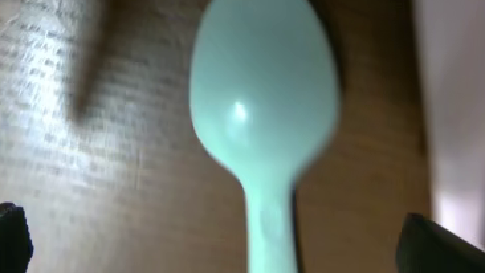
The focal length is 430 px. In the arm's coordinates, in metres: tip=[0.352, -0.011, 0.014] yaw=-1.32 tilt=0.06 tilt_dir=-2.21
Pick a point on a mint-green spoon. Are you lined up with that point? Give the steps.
Mint-green spoon: at (265, 90)
Going straight down, the gripper lands at: (203, 169)
Error right in the image ≈ 0.014 m
Error up in the image ≈ 0.027 m
Image right, in the arm's axes = (cos(yaw), sin(yaw)) = (cos(-1.32), sin(-1.32)) = (0.248, -0.969)
Image up, in the arm's axes = (-sin(yaw), cos(yaw)) = (0.969, 0.248)
Move = error right · image right + error up · image up = 0.014 · (0.248, -0.969) + 0.027 · (0.969, 0.248) = (0.030, -0.007) m
Goal = tip + move = (0.352, -0.011) + (0.030, -0.007) = (0.382, -0.018) m
Distance to move = √(0.030² + (-0.007)²) = 0.031 m
Lined up (within 0.02 m)? 0.031 ≥ 0.02, so no
